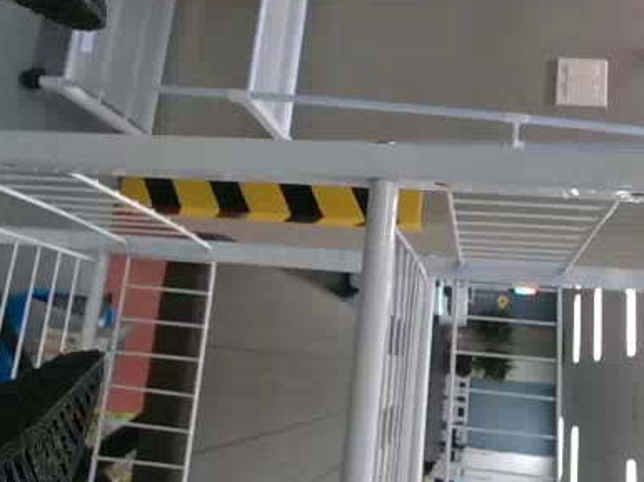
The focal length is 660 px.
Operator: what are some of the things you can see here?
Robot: metal racks, striped tape, a plant, ceiling lights
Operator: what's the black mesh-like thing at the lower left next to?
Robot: a white wire rack
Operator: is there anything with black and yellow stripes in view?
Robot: yes, there's a black and yellow striped strip behind the rack.
Operator: is the surface at [342, 160] more distant from the lens than the surface at [626, 20]
Format: JSON
Robot: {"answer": false}
